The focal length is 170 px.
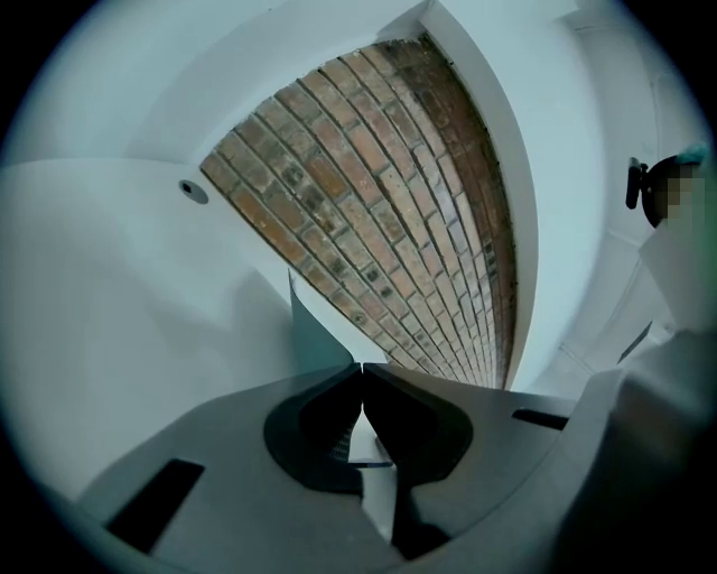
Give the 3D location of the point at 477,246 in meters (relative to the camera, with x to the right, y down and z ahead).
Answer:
(0.422, -0.131, 0.530)

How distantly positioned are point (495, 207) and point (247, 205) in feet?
2.490

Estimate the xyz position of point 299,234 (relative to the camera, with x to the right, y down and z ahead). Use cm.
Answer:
(-14.5, -11.5, 38.8)

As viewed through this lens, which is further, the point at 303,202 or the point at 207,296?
the point at 303,202

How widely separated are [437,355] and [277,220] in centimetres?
88.4

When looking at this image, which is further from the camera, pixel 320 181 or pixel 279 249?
pixel 279 249

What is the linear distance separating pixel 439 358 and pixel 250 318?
0.886m

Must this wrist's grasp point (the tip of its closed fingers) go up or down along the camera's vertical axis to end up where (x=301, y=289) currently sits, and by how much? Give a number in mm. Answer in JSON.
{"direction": "up", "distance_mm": 36}

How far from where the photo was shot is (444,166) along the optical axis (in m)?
0.386

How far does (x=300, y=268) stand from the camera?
0.425m

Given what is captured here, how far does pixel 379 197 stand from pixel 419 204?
0.118 m

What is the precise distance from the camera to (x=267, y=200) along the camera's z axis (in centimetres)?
33.4

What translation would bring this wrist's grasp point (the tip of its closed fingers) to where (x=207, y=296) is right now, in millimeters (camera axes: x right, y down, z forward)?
(-183, -37, 46)

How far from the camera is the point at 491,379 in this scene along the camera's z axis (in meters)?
1.359

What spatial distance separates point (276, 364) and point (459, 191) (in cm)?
60.0

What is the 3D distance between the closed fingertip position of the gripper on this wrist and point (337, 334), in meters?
0.315

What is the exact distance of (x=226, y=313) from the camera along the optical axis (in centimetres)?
16.9

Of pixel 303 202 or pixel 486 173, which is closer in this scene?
pixel 303 202

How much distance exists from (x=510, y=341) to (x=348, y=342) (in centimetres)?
135.7

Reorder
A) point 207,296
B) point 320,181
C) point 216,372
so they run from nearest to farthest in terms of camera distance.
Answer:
point 216,372
point 207,296
point 320,181

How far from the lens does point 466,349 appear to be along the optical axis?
841 mm

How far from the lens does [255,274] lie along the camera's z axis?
0.884ft

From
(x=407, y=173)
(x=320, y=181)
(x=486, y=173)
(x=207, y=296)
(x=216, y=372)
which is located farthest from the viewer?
(x=486, y=173)

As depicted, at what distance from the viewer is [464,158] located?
1.260 ft

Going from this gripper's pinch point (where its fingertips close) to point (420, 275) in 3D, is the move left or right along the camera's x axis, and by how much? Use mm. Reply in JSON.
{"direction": "right", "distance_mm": 186}

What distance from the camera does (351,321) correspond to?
53.9 centimetres

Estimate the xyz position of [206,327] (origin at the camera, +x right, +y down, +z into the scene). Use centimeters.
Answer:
(-15.6, 4.6, 13.5)
